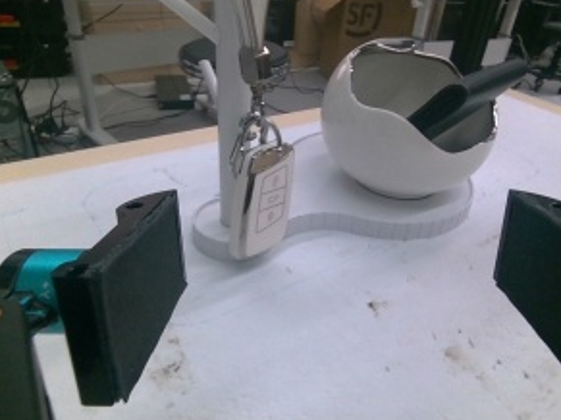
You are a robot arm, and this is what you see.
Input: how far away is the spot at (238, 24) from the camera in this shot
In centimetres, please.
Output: Maybe 20.7 cm.
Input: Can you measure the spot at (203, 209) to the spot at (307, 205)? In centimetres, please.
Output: approx 7.6 cm
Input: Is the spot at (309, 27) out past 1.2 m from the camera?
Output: yes
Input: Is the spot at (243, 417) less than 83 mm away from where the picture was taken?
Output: no
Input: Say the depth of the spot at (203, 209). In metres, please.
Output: The camera is 0.303 m from the spot at (203, 209).
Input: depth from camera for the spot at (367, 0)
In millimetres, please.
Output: It's about 2346 mm away.
